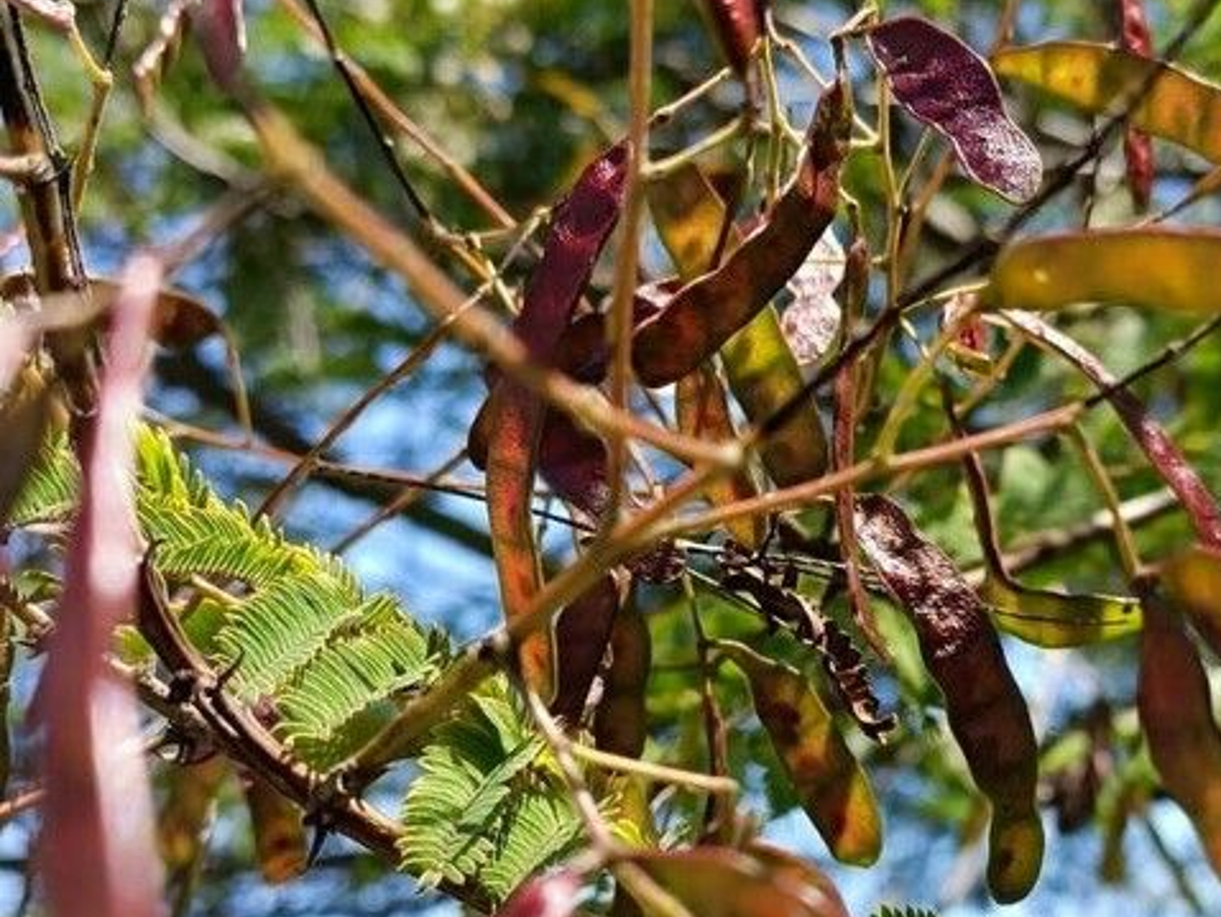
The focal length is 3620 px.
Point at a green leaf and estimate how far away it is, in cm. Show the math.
Location: (486, 803)
Edge pixels: (478, 885), (499, 683)
Apparent size = √((499 - 478)² + (885 - 683)²) = 203 px
Actual size ≈ 3.3 cm
Depth = focal length · actual size / apparent size = 3620 · 3.3 / 203 = 58.8 cm
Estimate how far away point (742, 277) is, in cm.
58.1
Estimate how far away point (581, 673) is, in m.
0.600
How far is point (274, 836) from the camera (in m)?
0.660
